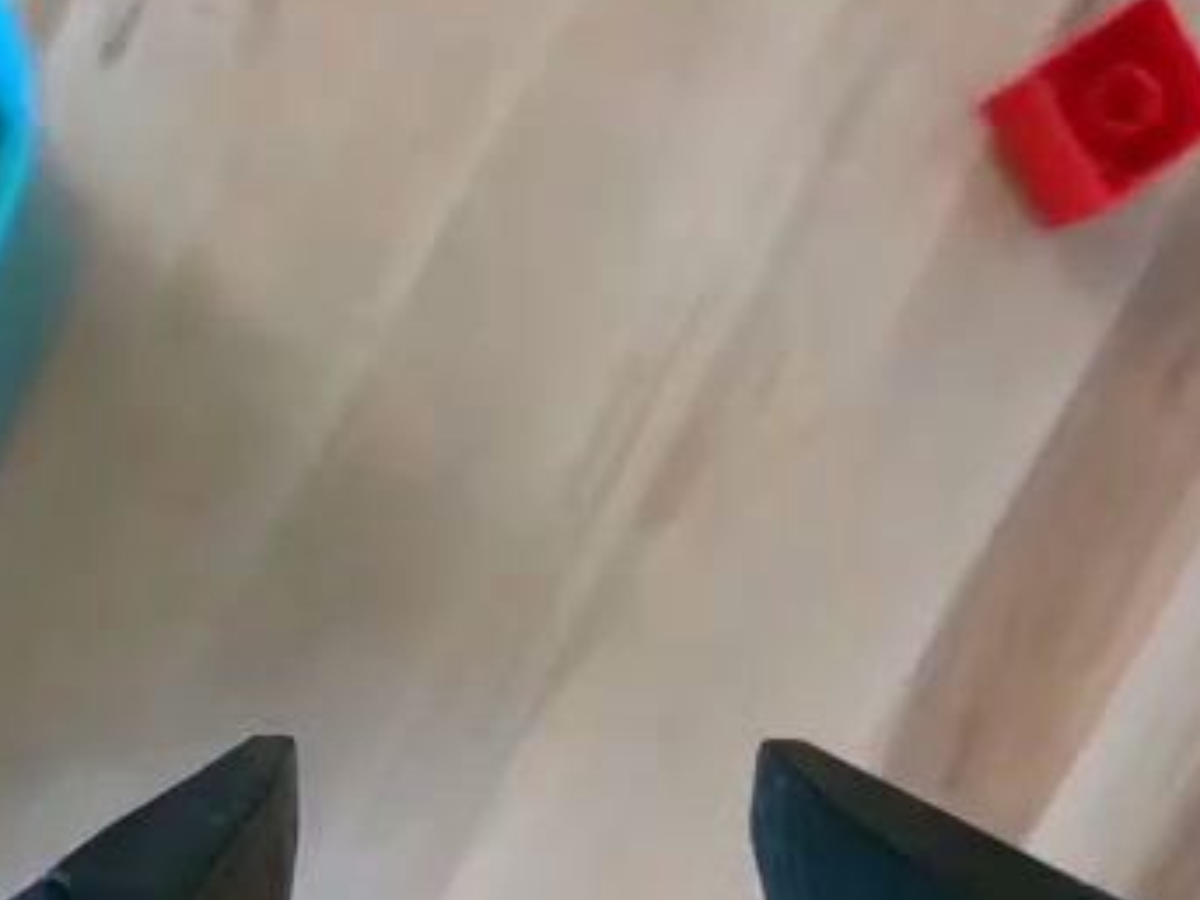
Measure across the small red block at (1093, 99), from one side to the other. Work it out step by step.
Physical size: about 3.2 cm
Opposite edges: (1061, 48), (1146, 180)
Apparent size = sqrt((1146 - 1061)^2 + (180 - 48)^2) = 157 px
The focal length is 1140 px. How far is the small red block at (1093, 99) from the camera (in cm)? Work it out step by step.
Depth = focal length * physical size / apparent size = 1140 * 3.2 / 157 = 23.2 cm
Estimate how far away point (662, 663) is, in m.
0.241
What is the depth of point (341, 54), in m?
0.230
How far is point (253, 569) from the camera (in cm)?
23.5
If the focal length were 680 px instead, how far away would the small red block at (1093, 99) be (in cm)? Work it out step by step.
Depth = focal length * physical size / apparent size = 680 * 3.2 / 157 = 13.9 cm
